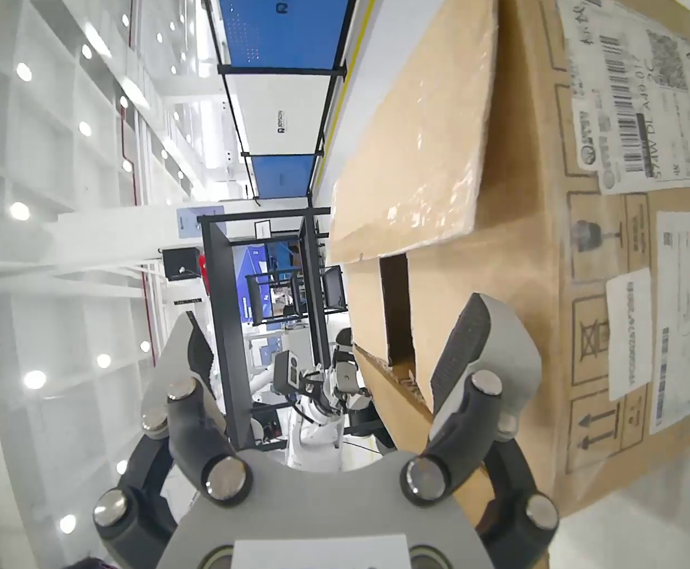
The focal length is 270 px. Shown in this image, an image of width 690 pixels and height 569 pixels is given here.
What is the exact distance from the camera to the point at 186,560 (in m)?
0.053

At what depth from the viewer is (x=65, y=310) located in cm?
351.2

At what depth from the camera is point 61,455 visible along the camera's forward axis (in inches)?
120.82

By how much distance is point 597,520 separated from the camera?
224 millimetres

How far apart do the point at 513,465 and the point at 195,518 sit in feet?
0.278

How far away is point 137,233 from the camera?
3.420 m

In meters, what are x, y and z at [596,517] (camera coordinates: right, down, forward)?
(0.236, 0.218, 0.225)

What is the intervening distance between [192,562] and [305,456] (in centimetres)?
59.3

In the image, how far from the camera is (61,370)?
11.052 ft

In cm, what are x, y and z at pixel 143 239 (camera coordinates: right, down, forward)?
(-269.2, -56.9, 343.8)

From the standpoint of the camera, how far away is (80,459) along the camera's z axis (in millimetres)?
3351

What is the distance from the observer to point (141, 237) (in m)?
3.433

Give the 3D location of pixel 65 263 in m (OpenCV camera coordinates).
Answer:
(-3.703, -0.269, 3.284)

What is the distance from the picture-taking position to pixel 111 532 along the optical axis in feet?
0.188
